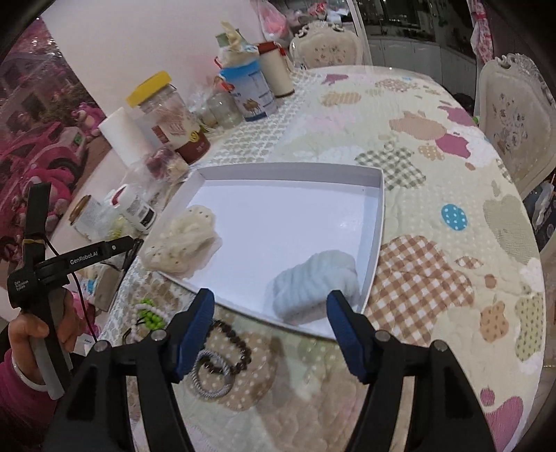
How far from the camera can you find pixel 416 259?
0.620ft

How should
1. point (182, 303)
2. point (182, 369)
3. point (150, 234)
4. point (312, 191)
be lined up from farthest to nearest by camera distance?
point (150, 234), point (312, 191), point (182, 303), point (182, 369)

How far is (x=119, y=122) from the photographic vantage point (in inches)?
13.97

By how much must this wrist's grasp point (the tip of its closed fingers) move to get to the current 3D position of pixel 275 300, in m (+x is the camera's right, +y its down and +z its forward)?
(0.005, 0.021, 0.057)

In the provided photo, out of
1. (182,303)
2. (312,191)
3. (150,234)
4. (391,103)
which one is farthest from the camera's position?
(391,103)

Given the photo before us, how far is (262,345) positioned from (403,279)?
0.535ft

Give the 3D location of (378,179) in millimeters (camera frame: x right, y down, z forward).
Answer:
(146, -76, 246)

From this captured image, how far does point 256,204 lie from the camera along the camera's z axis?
0.316 metres

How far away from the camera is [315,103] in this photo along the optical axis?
0.466 m

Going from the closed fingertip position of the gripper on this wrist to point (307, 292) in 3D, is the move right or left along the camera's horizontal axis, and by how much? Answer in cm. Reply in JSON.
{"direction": "right", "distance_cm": 3.1}

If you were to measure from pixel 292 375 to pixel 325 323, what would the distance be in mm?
61

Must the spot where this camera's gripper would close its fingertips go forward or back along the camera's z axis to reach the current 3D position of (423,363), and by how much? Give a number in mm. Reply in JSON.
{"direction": "back", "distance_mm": 71}

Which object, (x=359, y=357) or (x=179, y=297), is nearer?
(x=359, y=357)

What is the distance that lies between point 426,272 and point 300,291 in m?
0.140

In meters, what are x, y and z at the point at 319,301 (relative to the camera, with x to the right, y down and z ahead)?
(0.041, 0.051, 0.163)

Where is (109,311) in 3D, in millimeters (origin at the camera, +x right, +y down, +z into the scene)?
(-319, 147, 321)

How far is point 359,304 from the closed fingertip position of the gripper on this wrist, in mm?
98

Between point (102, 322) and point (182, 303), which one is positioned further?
point (102, 322)

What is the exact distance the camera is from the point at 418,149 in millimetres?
268

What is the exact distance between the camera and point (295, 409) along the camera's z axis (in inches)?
5.97

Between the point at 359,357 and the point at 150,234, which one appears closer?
the point at 359,357

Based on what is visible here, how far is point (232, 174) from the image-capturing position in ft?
1.207

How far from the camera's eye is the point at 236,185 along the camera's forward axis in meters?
0.364

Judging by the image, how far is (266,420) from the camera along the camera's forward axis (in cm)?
15.2

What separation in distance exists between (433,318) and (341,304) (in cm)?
14.0

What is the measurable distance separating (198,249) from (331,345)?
0.207m

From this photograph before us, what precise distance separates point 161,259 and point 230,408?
210mm
